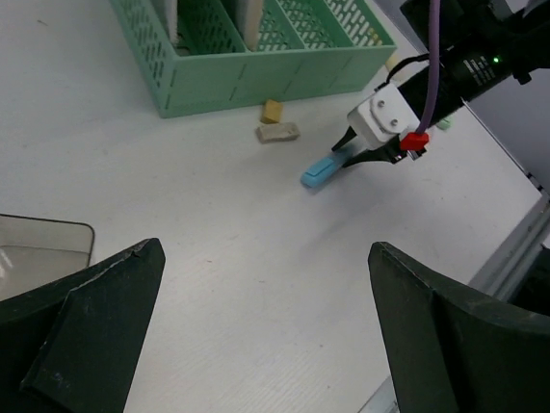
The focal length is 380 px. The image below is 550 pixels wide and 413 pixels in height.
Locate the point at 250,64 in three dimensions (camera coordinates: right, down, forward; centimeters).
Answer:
(-2.6, -15.4, 41.0)

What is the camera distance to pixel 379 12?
724 millimetres

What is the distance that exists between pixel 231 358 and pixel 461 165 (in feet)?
1.565

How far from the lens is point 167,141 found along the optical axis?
41.3cm

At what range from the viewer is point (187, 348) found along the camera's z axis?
329 millimetres

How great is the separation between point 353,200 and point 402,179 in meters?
0.103

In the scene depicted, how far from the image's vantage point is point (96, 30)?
442 mm

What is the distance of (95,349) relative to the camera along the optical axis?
9.8 centimetres

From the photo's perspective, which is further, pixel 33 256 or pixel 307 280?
pixel 307 280

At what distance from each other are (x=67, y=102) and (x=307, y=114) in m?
0.290

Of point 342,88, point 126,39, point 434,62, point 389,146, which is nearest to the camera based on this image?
point 434,62

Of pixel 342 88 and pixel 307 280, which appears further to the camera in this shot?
pixel 342 88

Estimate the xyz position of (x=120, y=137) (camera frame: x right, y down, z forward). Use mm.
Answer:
(-160, -72, 394)

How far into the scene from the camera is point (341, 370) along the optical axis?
0.374 metres

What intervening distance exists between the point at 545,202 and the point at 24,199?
0.781 m

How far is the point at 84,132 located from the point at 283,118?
0.238 metres

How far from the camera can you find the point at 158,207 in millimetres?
376

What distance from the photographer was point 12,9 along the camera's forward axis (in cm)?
40.9

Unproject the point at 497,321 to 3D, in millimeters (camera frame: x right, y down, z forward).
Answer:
(41, 21, 69)

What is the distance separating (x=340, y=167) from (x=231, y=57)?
0.189m

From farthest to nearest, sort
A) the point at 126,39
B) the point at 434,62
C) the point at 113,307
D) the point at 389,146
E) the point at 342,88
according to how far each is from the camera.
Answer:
1. the point at 342,88
2. the point at 126,39
3. the point at 389,146
4. the point at 434,62
5. the point at 113,307

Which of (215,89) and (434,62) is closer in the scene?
(434,62)

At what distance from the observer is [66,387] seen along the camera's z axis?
8.5 cm
